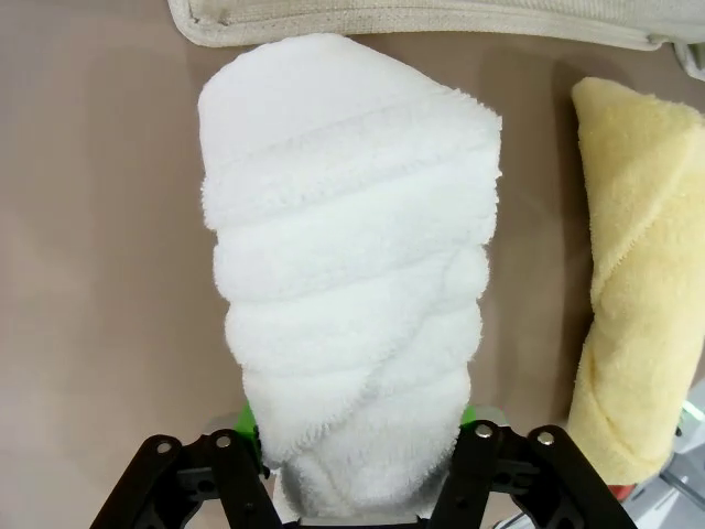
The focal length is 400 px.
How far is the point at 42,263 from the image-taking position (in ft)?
0.420

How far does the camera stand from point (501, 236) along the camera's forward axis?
7.16 inches

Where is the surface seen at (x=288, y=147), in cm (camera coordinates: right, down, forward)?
(-1.3, -2.6, 8.1)

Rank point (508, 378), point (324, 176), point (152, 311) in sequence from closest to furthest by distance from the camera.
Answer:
point (324, 176) → point (152, 311) → point (508, 378)

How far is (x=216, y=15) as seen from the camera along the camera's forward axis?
0.117 meters

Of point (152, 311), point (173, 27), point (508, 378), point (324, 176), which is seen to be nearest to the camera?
point (324, 176)

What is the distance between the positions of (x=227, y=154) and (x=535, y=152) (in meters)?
0.153

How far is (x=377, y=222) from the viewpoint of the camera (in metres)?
0.085

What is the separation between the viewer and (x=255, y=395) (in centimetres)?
9.9

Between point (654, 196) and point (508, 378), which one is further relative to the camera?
point (508, 378)

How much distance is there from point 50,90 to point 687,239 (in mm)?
275

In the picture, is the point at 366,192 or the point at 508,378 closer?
the point at 366,192

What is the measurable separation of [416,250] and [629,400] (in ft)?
0.540

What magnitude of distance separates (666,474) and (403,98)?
1169 mm

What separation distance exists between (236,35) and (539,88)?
0.141 meters

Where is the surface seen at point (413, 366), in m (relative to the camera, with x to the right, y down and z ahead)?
(0.015, 0.023, 0.093)

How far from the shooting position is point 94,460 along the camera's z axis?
154 mm

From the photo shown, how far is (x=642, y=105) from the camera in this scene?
0.129 metres

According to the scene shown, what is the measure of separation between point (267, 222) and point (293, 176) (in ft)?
0.037

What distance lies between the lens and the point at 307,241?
0.085 metres

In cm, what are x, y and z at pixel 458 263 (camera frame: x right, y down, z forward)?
(2.6, -0.2, 9.3)

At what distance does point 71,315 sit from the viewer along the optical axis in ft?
0.448

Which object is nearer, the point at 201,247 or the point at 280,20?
the point at 280,20
